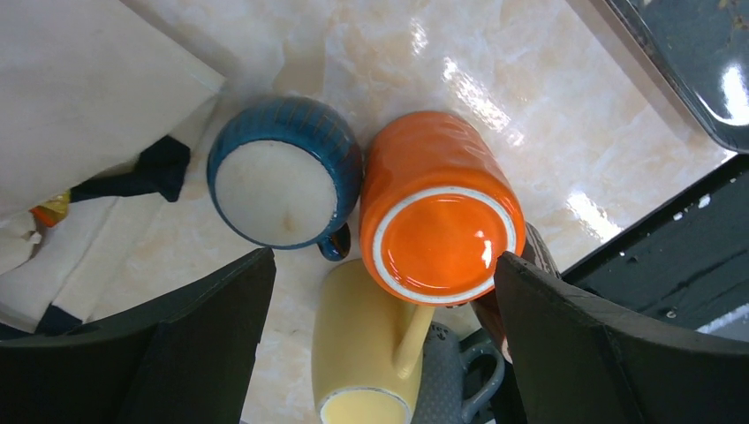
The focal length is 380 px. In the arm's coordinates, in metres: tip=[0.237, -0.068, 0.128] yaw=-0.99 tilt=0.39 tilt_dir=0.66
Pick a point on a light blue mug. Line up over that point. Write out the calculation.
Light blue mug: pixel (284, 158)
Going straight down, the gripper lands at: (383, 220)
Offset right in the picture ≈ -0.049 m
Offset up in the picture ≈ 0.022 m
Picture right, in the arm's axes = (cos(yaw), sin(yaw)) = (cos(-0.99), sin(-0.99)) = (0.549, -0.836)
Picture up, in the arm's axes = (-sin(yaw), cos(yaw)) = (0.836, 0.549)
Move = offset right · picture right + offset up · picture up = -0.049 · (0.549, -0.836) + 0.022 · (0.836, 0.549) = (-0.009, 0.053) m
New position = tip + move = (0.237, -0.068) + (-0.009, 0.053) = (0.228, -0.015) m
Length of the move = √((-0.009)² + 0.053²) = 0.054 m
Lined up before the move (within 0.02 m)? 0.054 ≥ 0.02, so no
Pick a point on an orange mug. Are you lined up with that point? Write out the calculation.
Orange mug: pixel (443, 221)
Going straight down, the gripper lands at: (383, 220)
Offset right in the picture ≈ 0.029 m
Offset up in the picture ≈ -0.001 m
Picture right, in the arm's axes = (cos(yaw), sin(yaw)) = (cos(-0.99), sin(-0.99)) = (0.549, -0.836)
Picture up, in the arm's axes = (-sin(yaw), cos(yaw)) = (0.836, 0.549)
Move = offset right · picture right + offset up · picture up = 0.029 · (0.549, -0.836) + (-0.001) · (0.836, 0.549) = (0.015, -0.025) m
New position = tip + move = (0.237, -0.068) + (0.015, -0.025) = (0.252, -0.093) m
Length of the move = √(0.015² + (-0.025)²) = 0.029 m
Lined up (within 0.02 m)? 0.029 ≥ 0.02, so no
